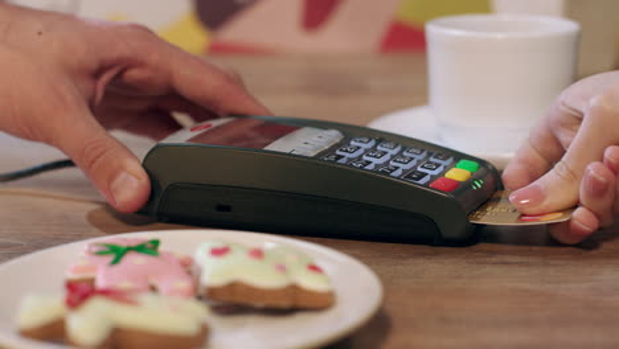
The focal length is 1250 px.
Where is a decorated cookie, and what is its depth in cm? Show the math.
Position in the image: (262, 276)
Opposite edges: (196, 265), (332, 288)
Size in pixels = √((332 − 196)² + (288 − 265)²) = 138 px
Physical size ≈ 5.6 cm
Distance = focal length × physical size ÷ size in pixels = 1250 × 5.6 ÷ 138 = 50.7 cm
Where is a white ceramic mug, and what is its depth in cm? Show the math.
Position in the image: (496, 76)
Opposite edges: (435, 116), (576, 23)
Size in pixels = √((576 − 435)² + (116 − 23)²) = 169 px
Physical size ≈ 10.4 cm
Distance = focal length × physical size ÷ size in pixels = 1250 × 10.4 ÷ 169 = 76.9 cm
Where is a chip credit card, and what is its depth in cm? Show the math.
Position in the image: (512, 214)
Opposite edges: (474, 210), (569, 217)
Size in pixels = √((569 − 474)² + (217 − 210)²) = 95 px
Physical size ≈ 4.7 cm
Distance = focal length × physical size ÷ size in pixels = 1250 × 4.7 ÷ 95 = 61.8 cm
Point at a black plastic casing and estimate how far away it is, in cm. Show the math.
Position in the image: (308, 191)
Opposite edges: (152, 180), (499, 188)
Size in pixels = √((499 − 152)² + (188 − 180)²) = 347 px
Physical size ≈ 17.4 cm
Distance = focal length × physical size ÷ size in pixels = 1250 × 17.4 ÷ 347 = 62.7 cm
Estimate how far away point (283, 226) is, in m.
0.633
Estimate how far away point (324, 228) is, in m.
0.627
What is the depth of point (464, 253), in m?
0.611
